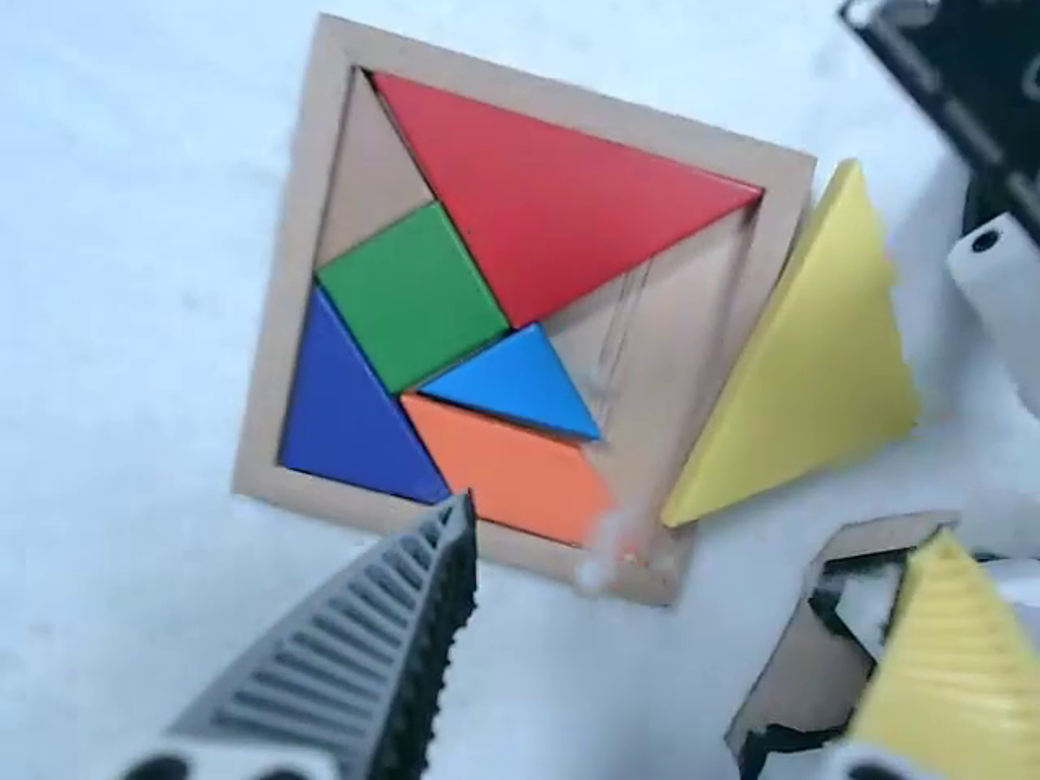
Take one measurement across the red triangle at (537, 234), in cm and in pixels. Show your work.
Actual size: about 4.7 cm
Edges: (511, 323), (569, 128)
Size in the image = sqrt((569 - 511)^2 + (323 - 128)^2) = 203 px
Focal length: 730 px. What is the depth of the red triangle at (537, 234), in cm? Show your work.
Distance from the camera = focal length * actual size / size in the image = 730 * 4.7 / 203 = 16.9 cm
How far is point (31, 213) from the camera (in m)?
0.188
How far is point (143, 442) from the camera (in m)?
0.199
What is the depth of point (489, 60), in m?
0.169
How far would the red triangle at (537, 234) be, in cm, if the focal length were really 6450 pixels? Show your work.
Distance from the camera = focal length * actual size / size in the image = 6450 * 4.7 / 203 = 149.3 cm
